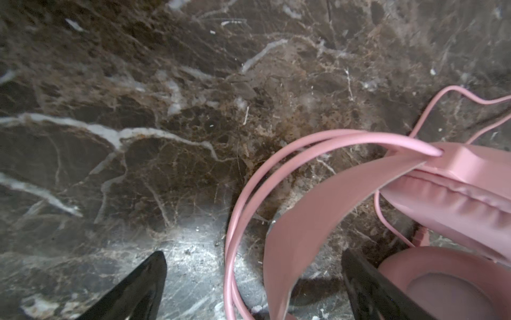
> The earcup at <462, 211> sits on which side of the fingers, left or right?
In this image, the earcup at <462, 211> sits on the gripper's right.
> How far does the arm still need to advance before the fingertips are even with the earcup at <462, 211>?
Along the tool axis, the earcup at <462, 211> sits beyond the tool tip by 0.6in.
